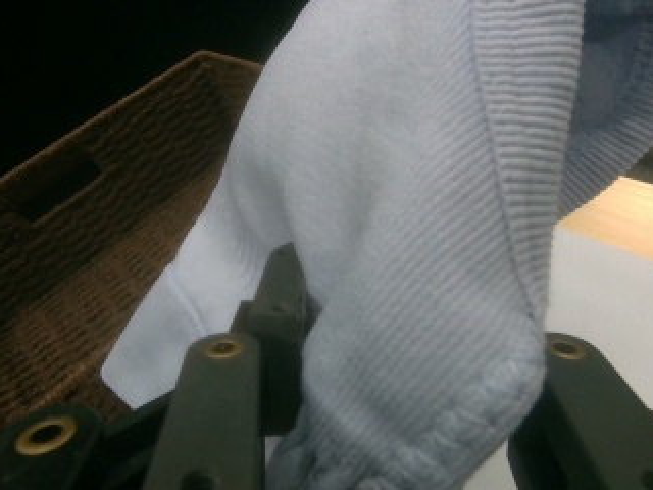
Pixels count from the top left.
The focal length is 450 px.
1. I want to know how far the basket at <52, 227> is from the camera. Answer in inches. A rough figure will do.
Its depth is about 16 in.
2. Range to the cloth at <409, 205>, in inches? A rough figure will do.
Approximately 3 in.
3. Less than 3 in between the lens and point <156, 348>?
no
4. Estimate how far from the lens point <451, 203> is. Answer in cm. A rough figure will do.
Depth: 6 cm.
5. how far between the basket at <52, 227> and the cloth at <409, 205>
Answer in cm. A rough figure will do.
Best guess: 44 cm.
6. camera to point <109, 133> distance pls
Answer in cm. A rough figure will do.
Roughly 42 cm.
